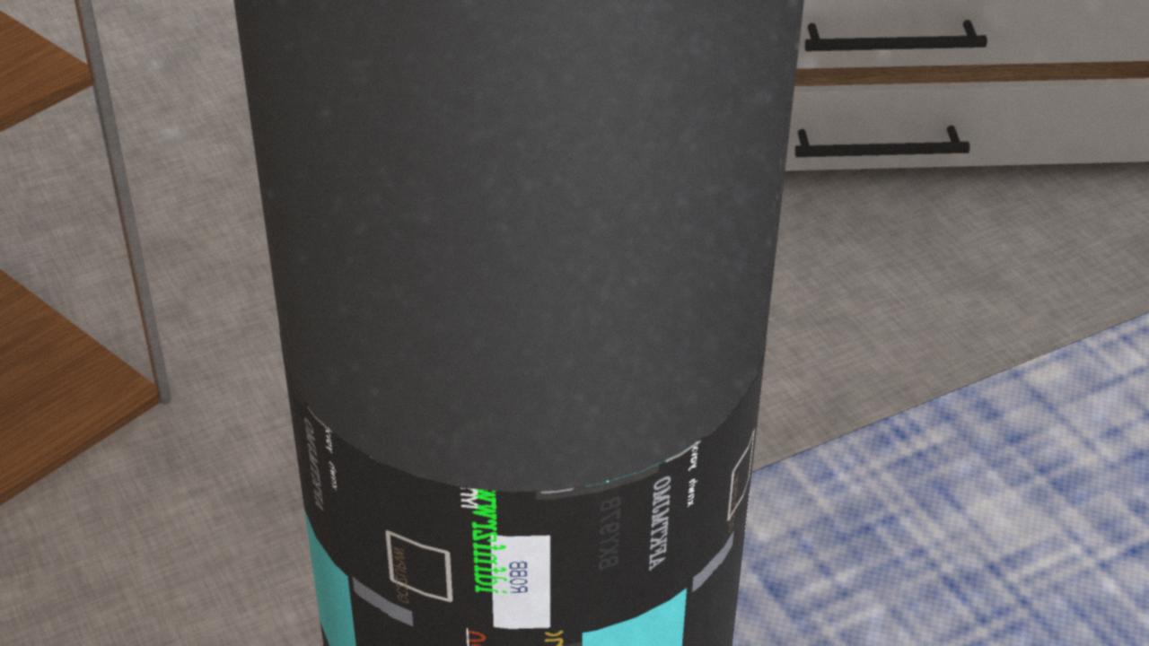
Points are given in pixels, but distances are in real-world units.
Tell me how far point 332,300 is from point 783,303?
129.3 centimetres

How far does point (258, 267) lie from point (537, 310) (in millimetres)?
1346

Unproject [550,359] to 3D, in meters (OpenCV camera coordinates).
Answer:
(-0.004, 0.006, 0.264)

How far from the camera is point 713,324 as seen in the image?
0.28 metres

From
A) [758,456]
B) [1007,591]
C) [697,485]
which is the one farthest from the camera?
[758,456]

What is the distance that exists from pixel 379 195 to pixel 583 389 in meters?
0.05

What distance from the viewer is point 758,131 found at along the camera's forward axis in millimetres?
258

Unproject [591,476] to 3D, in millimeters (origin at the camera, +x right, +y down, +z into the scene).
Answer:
(3, 25, 283)

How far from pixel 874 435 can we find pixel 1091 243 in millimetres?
1171

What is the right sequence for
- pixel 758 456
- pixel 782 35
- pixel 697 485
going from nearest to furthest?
pixel 782 35 < pixel 697 485 < pixel 758 456

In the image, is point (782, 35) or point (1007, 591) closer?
point (782, 35)

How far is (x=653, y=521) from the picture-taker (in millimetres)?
298

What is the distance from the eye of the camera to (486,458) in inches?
10.97

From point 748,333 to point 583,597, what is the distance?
0.182 feet

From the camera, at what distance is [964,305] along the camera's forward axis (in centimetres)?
154.3

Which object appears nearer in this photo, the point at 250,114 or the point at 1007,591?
the point at 250,114

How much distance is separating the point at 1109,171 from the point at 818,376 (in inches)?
16.89

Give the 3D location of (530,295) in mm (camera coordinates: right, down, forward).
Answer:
(-7, -4, 255)

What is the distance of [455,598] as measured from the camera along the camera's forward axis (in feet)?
1.00

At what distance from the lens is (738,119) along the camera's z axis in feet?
0.82

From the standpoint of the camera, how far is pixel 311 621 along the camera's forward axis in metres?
1.27

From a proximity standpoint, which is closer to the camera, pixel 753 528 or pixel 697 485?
pixel 697 485

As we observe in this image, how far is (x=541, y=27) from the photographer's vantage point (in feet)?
0.75
